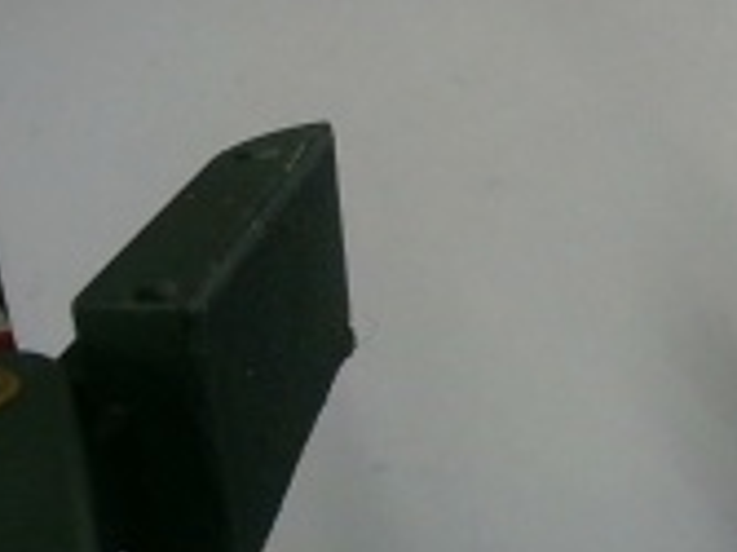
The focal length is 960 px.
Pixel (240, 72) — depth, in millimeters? 248 mm.
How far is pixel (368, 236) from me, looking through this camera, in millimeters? 205 mm.
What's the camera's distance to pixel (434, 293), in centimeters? 19.0 cm.
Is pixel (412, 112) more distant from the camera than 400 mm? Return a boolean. False
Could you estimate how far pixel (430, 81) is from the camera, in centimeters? 22.1 cm.
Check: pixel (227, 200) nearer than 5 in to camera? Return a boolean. True
